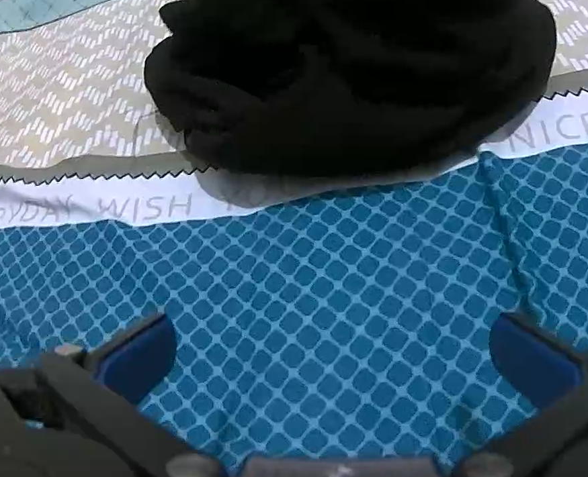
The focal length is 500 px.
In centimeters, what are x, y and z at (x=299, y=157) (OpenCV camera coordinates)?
(0.2, -3.9, 24.0)

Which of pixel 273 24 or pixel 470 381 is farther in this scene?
pixel 273 24

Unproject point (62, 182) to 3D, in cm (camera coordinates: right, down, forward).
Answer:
(-15.1, -3.4, 30.0)

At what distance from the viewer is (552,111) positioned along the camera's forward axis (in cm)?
25.2

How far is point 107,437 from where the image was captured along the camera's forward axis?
0.228 feet

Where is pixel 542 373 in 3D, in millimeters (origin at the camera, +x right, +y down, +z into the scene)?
(58, 33, 106)

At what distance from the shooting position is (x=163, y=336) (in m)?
0.13

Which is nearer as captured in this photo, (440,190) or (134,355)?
(134,355)

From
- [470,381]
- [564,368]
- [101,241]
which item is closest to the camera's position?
[564,368]

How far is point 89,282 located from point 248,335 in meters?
0.10

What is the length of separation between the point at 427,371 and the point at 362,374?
27 millimetres

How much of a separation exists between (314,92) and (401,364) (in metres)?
0.13

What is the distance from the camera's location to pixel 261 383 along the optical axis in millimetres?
212

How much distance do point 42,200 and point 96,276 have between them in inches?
2.90

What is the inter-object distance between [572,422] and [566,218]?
0.583 feet

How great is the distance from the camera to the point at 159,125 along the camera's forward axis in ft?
1.06

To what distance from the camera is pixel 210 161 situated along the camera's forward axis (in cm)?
26.5

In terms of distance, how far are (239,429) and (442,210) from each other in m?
0.14

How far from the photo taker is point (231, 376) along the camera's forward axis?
0.22 m

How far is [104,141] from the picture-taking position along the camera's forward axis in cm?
31.6

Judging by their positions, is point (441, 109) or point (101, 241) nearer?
point (441, 109)

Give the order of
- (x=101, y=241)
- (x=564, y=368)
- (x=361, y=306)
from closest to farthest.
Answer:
(x=564, y=368), (x=361, y=306), (x=101, y=241)

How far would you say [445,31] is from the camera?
202 mm
